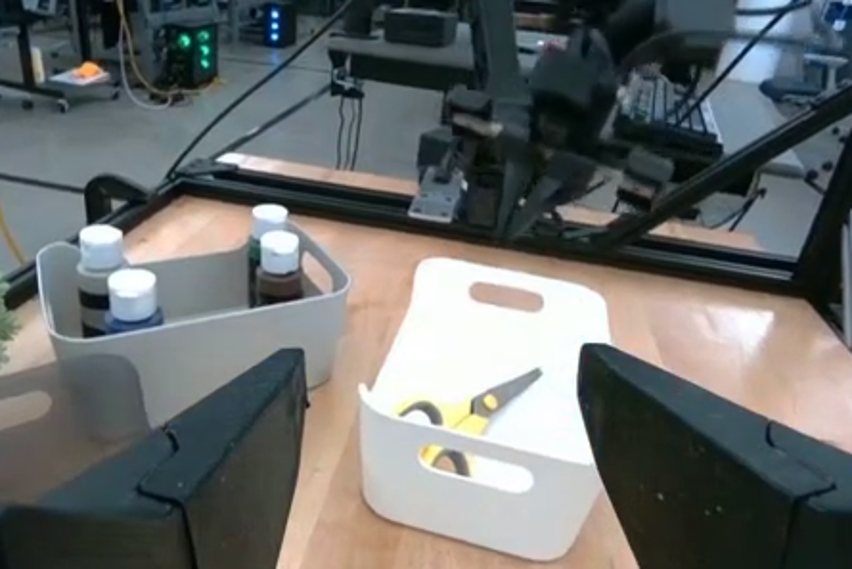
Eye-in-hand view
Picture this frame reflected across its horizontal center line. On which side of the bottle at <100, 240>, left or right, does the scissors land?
right
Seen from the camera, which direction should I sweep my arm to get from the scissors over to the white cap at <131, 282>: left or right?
left
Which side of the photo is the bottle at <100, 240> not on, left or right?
right
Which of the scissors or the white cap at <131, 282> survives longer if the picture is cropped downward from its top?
the scissors
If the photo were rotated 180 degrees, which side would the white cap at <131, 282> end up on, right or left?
right
